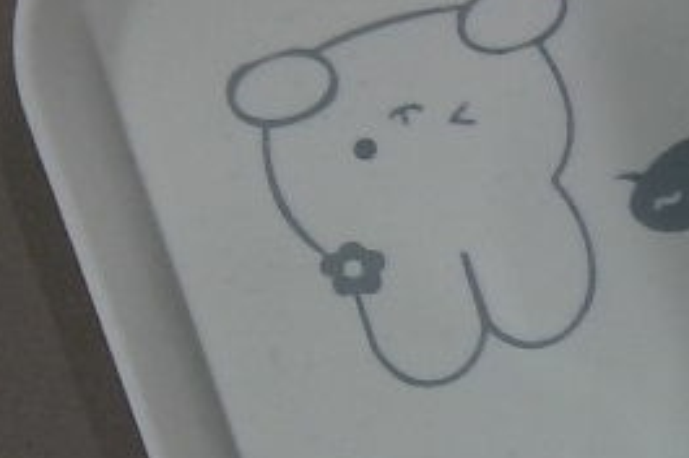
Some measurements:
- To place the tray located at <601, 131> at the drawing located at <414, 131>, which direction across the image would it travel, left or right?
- Left
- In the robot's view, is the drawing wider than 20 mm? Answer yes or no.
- Yes
